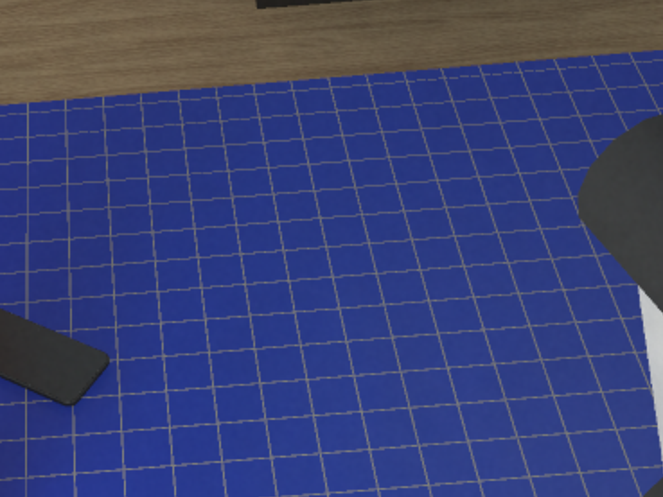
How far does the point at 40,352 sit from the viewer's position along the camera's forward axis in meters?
1.394

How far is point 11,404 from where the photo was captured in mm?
1353

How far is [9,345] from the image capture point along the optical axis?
140.0 centimetres

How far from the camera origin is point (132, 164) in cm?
162.6
